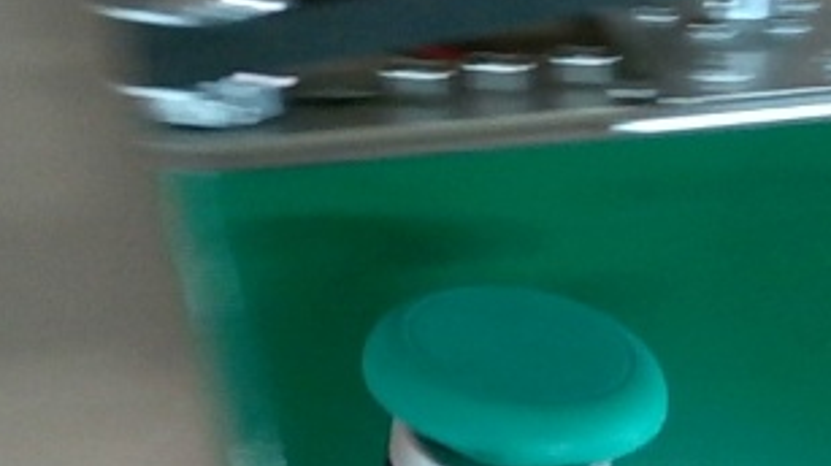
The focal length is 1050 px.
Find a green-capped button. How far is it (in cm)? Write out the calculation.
Pixel: (521, 377)
Edges: (366, 379), (661, 379)
Size in pixels = 661 − 366 = 295 px
Physical size ≈ 4.1 cm
Depth = focal length × physical size / size in pixels = 1050 × 4.1 / 295 = 14.6 cm
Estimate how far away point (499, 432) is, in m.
0.133
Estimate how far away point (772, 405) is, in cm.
21.1
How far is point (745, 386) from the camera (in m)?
0.208
